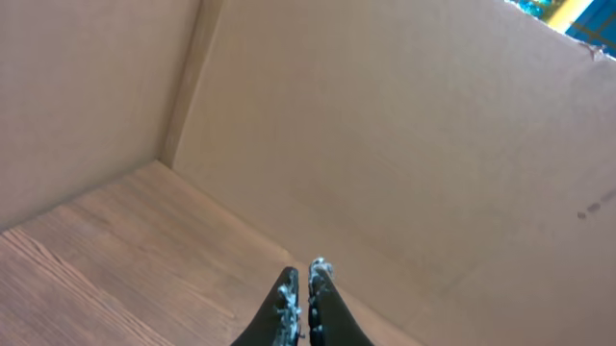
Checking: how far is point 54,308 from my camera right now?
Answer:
55.9 centimetres.
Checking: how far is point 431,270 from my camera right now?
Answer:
76.9 centimetres.
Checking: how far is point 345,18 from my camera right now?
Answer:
62.0 centimetres.
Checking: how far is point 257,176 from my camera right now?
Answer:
85.2 centimetres.
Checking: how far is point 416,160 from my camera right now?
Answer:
67.7 centimetres.
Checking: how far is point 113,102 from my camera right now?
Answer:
69.1 centimetres.
